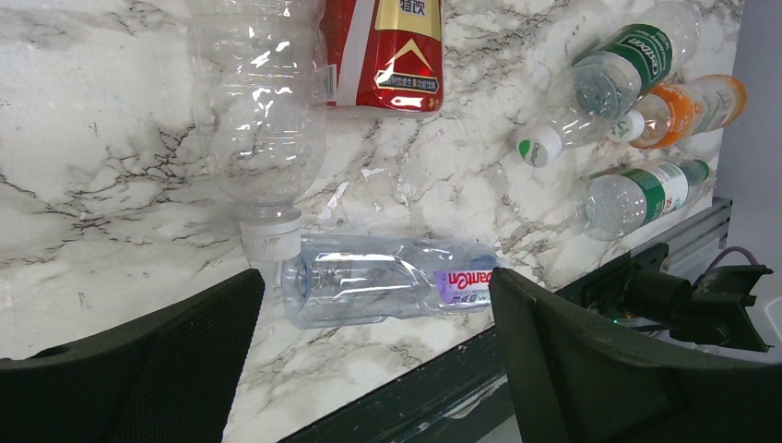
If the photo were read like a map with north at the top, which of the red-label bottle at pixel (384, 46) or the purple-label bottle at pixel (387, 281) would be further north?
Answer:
the red-label bottle
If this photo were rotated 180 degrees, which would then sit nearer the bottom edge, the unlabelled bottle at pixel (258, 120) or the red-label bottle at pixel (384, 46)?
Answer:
the red-label bottle
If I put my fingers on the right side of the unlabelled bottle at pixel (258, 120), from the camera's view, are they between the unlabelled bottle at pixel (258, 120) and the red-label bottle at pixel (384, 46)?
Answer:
yes
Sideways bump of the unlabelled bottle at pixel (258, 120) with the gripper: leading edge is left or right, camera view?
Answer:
left
